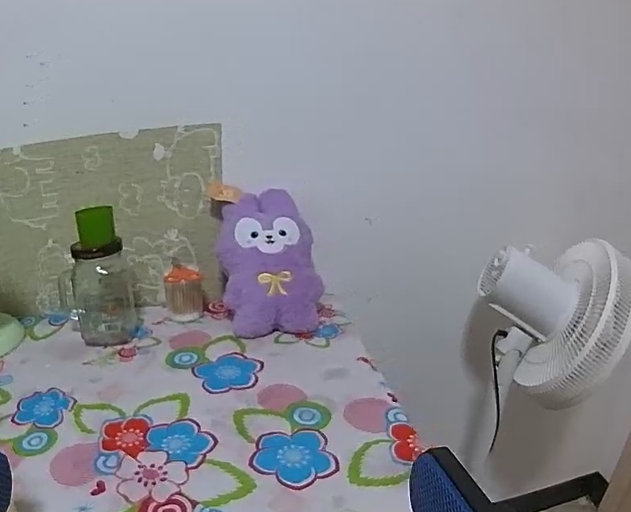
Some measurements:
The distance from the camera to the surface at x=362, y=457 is 42.7 cm.
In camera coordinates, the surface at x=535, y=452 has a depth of 111.7 cm.
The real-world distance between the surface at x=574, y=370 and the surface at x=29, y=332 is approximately 83.3 cm.
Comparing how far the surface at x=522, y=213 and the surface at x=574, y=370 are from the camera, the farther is the surface at x=522, y=213.
